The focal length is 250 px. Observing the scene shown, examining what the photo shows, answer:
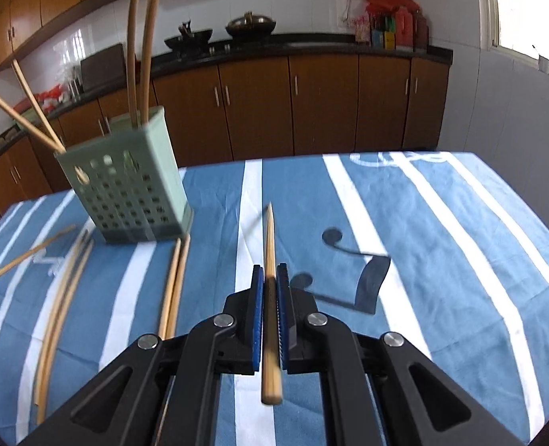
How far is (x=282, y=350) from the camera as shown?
67 millimetres

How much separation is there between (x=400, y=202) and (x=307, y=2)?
1.85m

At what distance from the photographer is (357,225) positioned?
0.28m

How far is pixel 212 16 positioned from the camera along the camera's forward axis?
1.26 meters

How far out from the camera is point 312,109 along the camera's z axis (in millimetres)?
1318

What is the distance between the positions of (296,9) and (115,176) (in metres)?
1.88

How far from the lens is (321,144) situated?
1485mm

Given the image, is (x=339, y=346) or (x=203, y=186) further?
(x=203, y=186)

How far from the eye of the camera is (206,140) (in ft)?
4.47

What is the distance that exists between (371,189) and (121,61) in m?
1.99

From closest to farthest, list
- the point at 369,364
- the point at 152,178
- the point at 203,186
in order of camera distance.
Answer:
the point at 369,364 < the point at 152,178 < the point at 203,186

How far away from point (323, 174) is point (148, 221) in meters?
0.26

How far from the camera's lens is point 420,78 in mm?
1194

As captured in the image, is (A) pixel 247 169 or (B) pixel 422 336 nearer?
(B) pixel 422 336

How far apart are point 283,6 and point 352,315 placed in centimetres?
196.1

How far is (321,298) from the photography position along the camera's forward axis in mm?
212

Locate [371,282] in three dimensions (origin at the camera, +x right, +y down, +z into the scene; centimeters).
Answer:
(9.3, 5.8, 21.8)

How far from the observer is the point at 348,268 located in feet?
0.77

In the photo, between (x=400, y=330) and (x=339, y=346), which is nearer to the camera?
(x=339, y=346)

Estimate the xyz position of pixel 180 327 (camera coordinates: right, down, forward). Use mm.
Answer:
(-83, 94, 195)

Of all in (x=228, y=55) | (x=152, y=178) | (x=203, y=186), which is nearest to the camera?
(x=152, y=178)

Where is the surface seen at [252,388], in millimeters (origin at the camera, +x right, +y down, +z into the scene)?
(-16, 126, 155)

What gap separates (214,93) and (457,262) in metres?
1.33
